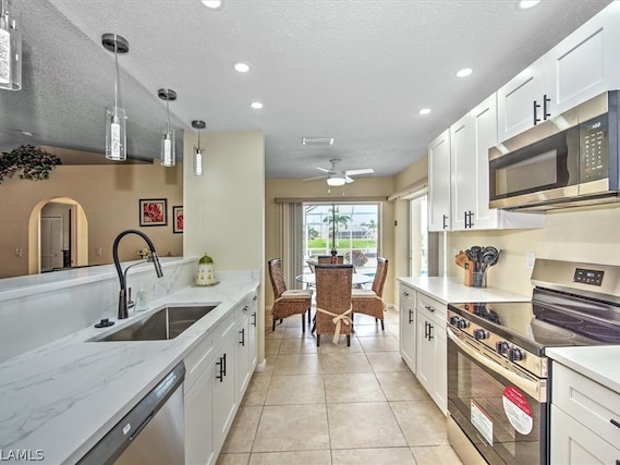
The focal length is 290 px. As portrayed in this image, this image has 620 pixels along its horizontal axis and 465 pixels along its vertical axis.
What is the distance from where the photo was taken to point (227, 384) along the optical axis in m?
1.94

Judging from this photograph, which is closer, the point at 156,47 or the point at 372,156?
the point at 156,47

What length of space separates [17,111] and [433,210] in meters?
4.16

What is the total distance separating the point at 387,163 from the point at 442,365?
10.8ft

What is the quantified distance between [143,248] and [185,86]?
10.6 feet

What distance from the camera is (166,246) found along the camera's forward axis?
4612 millimetres

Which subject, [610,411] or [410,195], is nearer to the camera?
[610,411]

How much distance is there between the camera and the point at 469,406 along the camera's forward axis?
1723 millimetres

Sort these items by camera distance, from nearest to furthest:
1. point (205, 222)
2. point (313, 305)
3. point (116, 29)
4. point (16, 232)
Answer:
point (116, 29) < point (205, 222) < point (16, 232) < point (313, 305)

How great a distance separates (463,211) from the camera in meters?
2.43

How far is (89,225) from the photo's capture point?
451 centimetres

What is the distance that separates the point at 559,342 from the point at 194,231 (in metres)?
3.03

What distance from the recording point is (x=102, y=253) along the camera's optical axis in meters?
4.53

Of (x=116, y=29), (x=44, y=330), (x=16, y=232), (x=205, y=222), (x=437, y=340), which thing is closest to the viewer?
(x=44, y=330)

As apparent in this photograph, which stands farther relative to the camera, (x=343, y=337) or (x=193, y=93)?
(x=343, y=337)

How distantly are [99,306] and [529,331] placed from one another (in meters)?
2.29

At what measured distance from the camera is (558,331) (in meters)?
1.37

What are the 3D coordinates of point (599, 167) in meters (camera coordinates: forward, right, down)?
(1.21, 1.23, -0.28)

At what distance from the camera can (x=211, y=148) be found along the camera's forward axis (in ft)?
10.3

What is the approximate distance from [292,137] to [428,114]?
1.47m

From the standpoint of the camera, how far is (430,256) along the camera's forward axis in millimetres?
4032

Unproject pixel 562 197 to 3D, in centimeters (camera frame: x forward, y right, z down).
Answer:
(140, 124, -17)

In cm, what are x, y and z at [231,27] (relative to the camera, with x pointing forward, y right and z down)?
(155, -41, -109)
